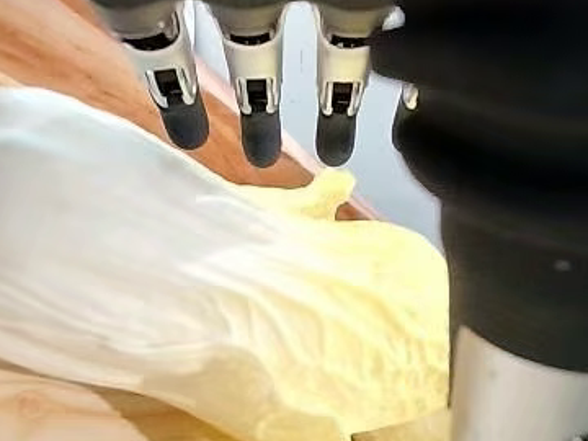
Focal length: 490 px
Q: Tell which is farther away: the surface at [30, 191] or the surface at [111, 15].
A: The surface at [30, 191]
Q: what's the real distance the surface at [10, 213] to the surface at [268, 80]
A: Approximately 0.086 m
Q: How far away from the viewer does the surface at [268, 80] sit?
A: Approximately 0.169 m
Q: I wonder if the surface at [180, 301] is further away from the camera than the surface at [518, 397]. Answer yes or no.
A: Yes
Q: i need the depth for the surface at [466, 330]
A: Approximately 0.071 m
